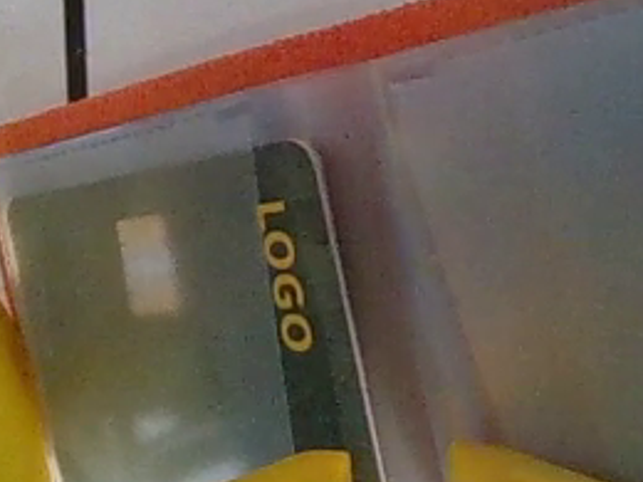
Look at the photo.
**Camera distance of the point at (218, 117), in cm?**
Close to 10.2 centimetres.

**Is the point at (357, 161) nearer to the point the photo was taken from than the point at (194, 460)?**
Yes

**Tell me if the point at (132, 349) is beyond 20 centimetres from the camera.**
No

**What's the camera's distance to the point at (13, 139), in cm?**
Close to 12.8 centimetres.

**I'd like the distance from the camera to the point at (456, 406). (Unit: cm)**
9.1 centimetres.

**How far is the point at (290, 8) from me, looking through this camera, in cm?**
I'd estimate 10.4 centimetres.

